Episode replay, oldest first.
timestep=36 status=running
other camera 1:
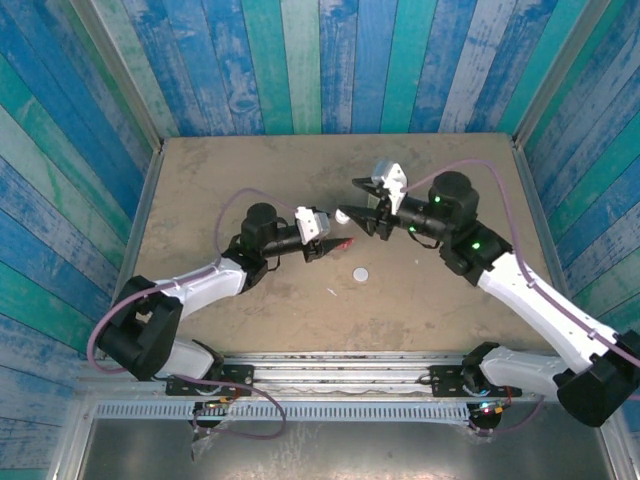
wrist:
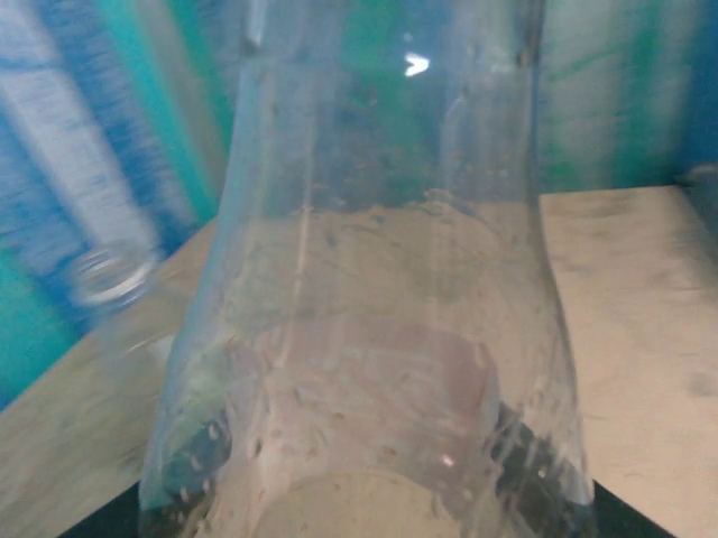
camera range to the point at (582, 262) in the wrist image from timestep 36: 463 millimetres
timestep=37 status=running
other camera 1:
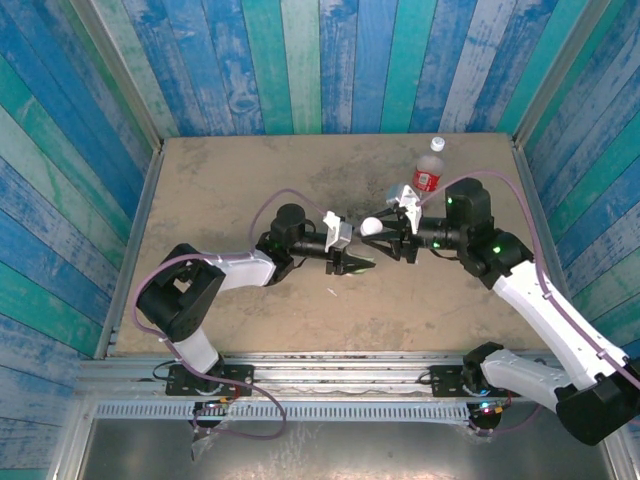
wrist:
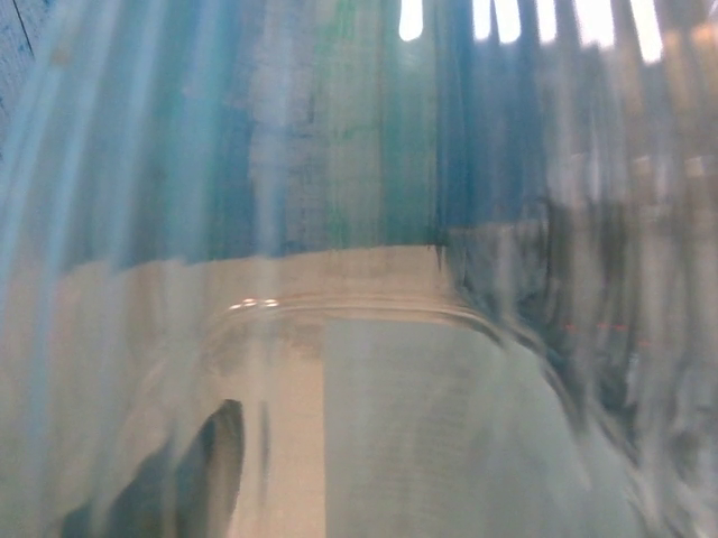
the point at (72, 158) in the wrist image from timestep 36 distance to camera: 566 millimetres
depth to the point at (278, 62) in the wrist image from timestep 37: 540 millimetres
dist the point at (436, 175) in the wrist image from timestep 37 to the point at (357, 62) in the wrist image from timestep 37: 184 millimetres
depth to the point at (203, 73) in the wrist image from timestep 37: 537 millimetres
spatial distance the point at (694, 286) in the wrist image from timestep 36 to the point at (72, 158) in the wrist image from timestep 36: 722 millimetres
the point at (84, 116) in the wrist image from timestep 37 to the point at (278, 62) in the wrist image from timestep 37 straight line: 255 millimetres
